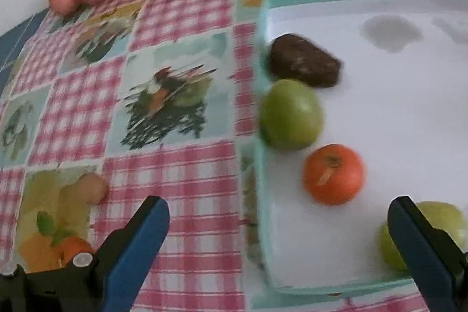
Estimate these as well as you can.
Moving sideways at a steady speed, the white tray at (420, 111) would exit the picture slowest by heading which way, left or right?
Left
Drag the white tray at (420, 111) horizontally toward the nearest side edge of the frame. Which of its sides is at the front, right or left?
Right
